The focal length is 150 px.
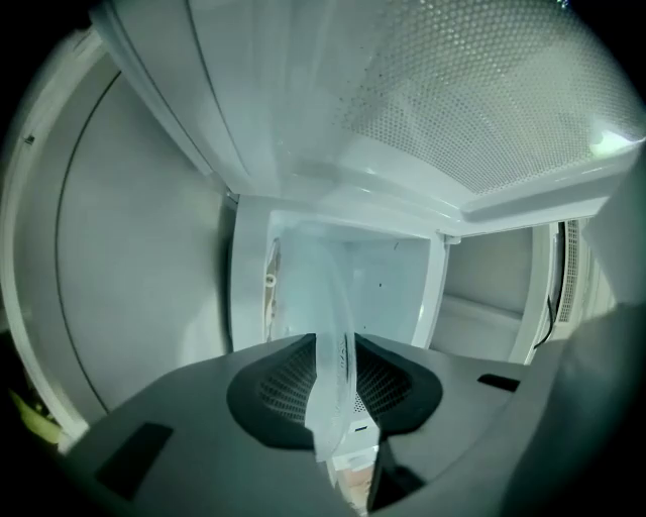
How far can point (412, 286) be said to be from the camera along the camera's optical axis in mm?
167

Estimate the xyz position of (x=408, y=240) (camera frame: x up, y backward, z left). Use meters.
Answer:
(0.019, -0.175, -0.097)

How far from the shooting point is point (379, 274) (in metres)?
0.23

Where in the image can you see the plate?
(325, 314)

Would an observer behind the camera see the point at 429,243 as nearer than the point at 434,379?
No

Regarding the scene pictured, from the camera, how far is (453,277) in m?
0.26

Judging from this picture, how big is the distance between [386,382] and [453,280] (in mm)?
301

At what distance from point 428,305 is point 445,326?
0.622 ft

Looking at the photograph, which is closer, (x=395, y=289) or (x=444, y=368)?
(x=444, y=368)

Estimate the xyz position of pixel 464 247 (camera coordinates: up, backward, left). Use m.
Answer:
(0.017, -0.243, -0.268)

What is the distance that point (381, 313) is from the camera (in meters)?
0.21

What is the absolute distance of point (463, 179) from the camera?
74 mm

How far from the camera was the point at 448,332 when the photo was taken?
24.9 centimetres

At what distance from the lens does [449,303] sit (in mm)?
255

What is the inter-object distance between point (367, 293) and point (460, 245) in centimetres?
21.7

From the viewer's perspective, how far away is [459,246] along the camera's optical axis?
255mm

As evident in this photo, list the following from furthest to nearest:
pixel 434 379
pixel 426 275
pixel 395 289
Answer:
1. pixel 395 289
2. pixel 426 275
3. pixel 434 379

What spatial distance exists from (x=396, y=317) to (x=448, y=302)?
0.18 m
